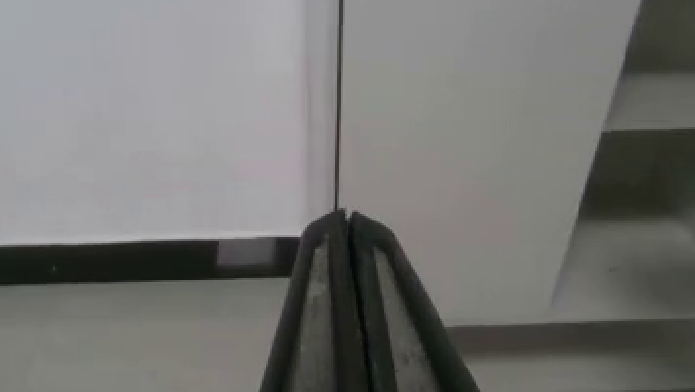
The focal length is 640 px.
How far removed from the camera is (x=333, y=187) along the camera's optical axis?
0.669m

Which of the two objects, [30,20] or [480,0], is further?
[30,20]

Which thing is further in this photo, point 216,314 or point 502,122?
point 216,314

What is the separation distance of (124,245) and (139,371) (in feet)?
0.709

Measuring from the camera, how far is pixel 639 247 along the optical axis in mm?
942

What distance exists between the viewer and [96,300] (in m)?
0.985

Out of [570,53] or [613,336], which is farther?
[613,336]

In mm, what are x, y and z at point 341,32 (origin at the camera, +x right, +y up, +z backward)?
(-8, 146, -591)

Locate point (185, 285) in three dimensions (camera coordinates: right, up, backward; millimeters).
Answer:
(-271, -146, -1022)

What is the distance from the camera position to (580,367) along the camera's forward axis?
37.52 inches

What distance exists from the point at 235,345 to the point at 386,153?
43.5 centimetres

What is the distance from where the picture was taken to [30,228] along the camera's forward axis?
3.196ft

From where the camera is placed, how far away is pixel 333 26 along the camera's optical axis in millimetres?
586

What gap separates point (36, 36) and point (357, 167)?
19.63 inches

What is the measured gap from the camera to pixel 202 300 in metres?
0.998

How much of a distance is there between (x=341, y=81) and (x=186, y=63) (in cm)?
35.6

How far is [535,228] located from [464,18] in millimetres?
260

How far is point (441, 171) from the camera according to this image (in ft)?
2.232

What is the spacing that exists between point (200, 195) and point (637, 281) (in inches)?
25.28

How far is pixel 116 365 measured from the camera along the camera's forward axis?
890 mm

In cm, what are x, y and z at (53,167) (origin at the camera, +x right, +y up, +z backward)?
(-44.5, 4.4, -93.1)
